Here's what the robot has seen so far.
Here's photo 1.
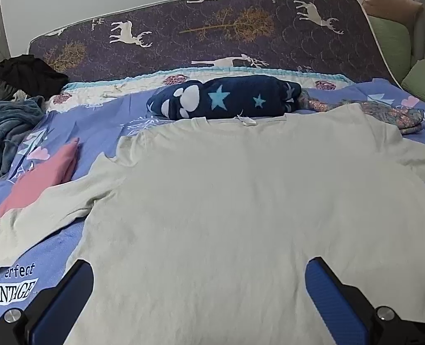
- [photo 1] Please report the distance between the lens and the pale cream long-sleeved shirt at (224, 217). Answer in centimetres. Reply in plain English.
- Somewhere near 25.8 cm.
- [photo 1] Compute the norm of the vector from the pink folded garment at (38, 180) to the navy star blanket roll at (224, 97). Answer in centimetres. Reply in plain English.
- It comes to 44.0 cm.
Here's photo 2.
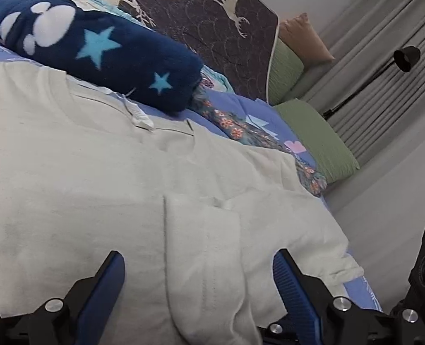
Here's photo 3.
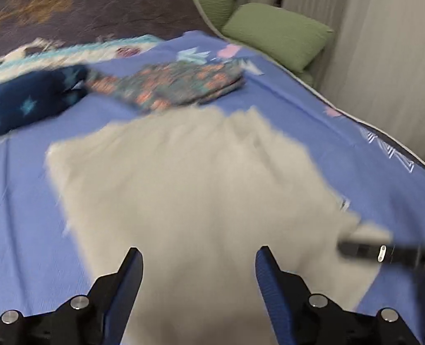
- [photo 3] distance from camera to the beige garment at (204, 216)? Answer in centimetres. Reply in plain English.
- Estimated at 22.9 cm.
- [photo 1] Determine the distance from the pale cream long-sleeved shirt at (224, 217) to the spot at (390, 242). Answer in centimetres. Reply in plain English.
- Just about 17.9 cm.
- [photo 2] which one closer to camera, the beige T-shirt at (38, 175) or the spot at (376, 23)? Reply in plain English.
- The beige T-shirt at (38, 175), by the look of it.
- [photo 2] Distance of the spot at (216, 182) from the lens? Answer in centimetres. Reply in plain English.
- Around 23.5 cm.
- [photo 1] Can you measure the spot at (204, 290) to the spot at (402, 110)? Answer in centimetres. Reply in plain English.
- About 55.3 cm, straight-line.
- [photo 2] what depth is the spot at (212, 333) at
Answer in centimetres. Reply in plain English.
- The spot at (212, 333) sits about 10.8 cm away.
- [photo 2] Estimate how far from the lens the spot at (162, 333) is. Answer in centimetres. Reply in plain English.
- Approximately 10.5 cm.
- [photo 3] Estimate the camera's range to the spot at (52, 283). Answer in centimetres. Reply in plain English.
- It's roughly 15.9 cm from the lens.
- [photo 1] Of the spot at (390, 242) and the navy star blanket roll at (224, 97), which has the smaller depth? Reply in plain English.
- The spot at (390, 242), it seems.
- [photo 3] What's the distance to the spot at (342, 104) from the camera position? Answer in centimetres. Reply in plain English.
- Around 116.1 cm.
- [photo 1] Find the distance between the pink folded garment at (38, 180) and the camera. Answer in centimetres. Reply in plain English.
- Depth: 45.3 cm.
